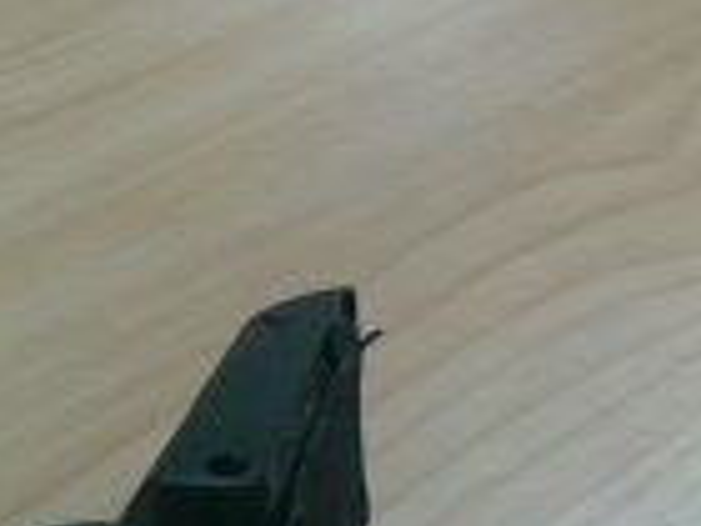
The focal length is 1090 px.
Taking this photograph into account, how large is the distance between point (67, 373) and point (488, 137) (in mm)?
95

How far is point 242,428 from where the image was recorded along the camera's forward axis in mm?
82

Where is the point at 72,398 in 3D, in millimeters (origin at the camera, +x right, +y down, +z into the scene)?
(-49, 25, 202)

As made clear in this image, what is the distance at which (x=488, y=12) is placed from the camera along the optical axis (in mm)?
249

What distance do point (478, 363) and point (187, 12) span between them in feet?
0.376

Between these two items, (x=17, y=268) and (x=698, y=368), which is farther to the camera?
(x=17, y=268)

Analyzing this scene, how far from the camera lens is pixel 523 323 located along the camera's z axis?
0.655 ft

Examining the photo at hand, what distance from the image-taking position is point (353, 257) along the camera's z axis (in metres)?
0.213

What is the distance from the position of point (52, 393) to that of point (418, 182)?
0.080 meters

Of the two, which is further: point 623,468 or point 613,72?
point 613,72

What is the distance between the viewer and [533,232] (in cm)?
21.2

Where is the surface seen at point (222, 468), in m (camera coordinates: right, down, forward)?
(-0.009, 0.015, 0.078)

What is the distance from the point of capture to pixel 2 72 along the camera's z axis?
9.93 inches

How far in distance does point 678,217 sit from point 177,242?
0.099 meters

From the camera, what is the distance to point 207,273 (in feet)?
0.705

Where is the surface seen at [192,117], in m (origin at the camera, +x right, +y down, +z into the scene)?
(-0.033, -0.031, 0.239)

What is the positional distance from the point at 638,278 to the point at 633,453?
0.121ft

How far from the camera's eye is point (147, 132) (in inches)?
9.35

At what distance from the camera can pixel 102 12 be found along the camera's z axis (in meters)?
0.261

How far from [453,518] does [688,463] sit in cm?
4.2

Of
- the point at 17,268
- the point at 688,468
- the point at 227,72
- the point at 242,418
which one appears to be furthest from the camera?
the point at 227,72

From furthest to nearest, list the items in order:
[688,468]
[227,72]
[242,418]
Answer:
[227,72] > [688,468] > [242,418]

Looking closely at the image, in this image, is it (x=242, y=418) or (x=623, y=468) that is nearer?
(x=242, y=418)
